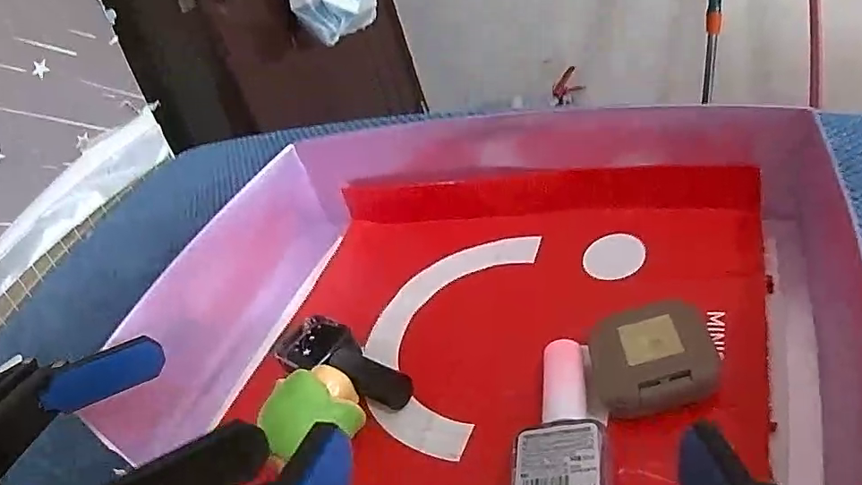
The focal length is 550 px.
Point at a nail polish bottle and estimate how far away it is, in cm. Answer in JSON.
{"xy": [563, 467], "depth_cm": 18.0}
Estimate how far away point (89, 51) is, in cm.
58.4
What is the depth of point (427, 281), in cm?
30.3
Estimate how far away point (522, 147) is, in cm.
29.3
